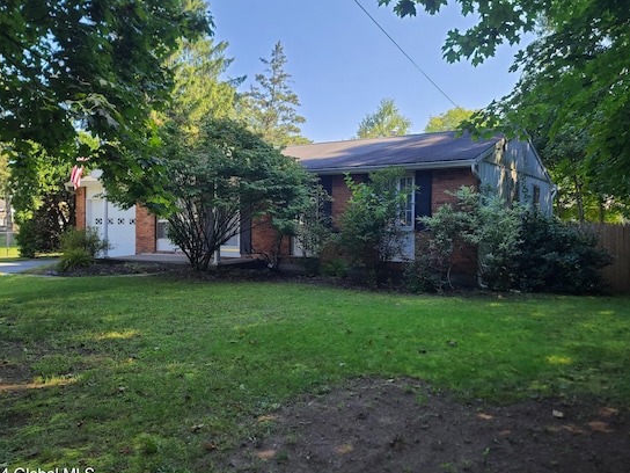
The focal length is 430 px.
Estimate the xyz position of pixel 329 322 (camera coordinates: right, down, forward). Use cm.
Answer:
(23, 134, 670)

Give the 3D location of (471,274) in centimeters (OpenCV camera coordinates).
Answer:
(415, 99, 1118)

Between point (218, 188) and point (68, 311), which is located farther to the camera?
point (218, 188)

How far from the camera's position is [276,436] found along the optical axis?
327 centimetres

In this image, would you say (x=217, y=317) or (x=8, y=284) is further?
(x=8, y=284)

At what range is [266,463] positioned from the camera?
9.54 feet

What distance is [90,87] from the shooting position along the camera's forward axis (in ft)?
14.0

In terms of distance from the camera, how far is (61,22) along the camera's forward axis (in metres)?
4.43

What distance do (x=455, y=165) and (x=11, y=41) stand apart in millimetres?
9362

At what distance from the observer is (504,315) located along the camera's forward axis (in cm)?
738

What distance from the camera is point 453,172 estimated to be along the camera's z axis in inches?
446

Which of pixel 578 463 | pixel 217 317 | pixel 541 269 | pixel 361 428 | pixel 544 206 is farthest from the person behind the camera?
pixel 544 206

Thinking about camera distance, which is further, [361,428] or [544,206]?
[544,206]

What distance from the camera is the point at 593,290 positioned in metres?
10.4

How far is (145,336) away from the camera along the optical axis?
6.14m

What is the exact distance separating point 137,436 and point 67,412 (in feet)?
2.99

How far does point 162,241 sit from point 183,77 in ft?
35.3

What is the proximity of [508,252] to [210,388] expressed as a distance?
8213mm

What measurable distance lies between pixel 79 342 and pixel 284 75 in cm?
4244

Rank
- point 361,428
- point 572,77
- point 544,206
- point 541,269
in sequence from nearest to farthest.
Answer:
point 361,428, point 572,77, point 541,269, point 544,206

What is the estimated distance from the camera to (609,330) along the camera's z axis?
6.46 meters

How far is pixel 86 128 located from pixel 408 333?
15.4 ft

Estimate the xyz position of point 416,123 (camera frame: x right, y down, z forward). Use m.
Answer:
(10.91, -12.15, 45.18)
